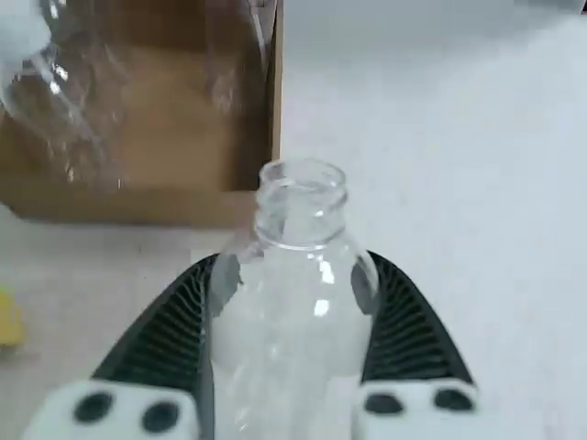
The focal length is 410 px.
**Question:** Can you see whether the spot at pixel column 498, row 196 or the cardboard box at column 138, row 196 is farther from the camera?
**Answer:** The spot at pixel column 498, row 196

